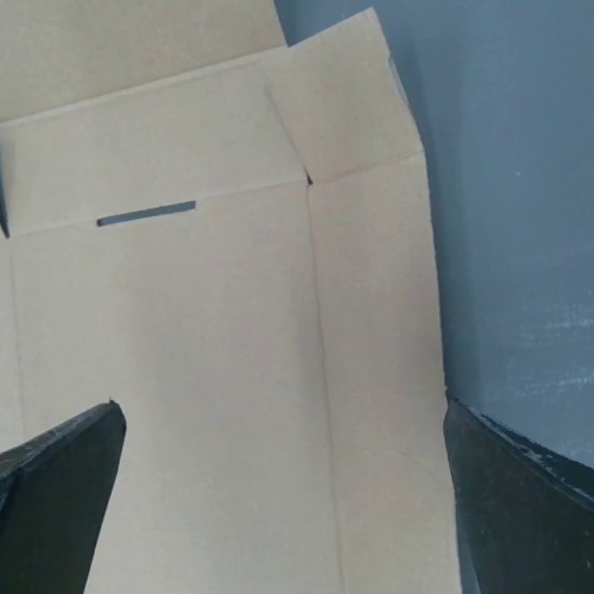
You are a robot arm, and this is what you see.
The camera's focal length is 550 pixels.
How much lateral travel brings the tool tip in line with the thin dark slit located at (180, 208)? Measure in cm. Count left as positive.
5.6
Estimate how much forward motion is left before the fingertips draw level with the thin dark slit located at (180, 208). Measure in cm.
15.4
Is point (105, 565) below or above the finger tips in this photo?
below
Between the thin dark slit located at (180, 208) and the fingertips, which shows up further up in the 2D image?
the thin dark slit located at (180, 208)
